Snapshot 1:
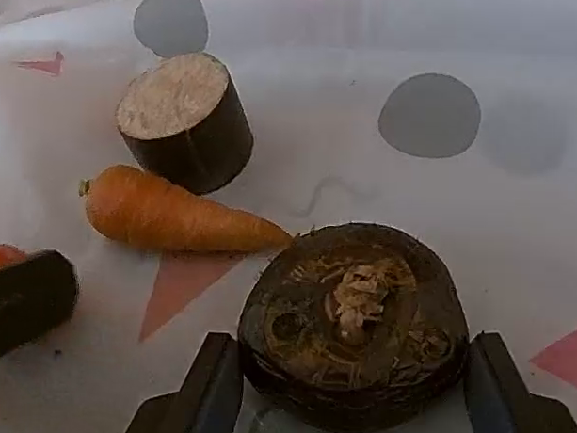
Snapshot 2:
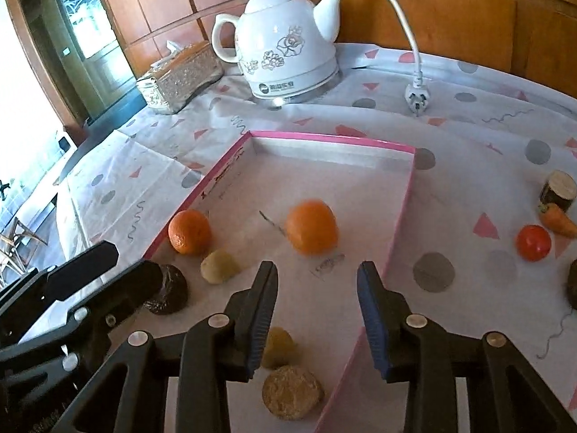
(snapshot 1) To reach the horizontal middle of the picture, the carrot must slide right.
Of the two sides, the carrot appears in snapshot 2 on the right.
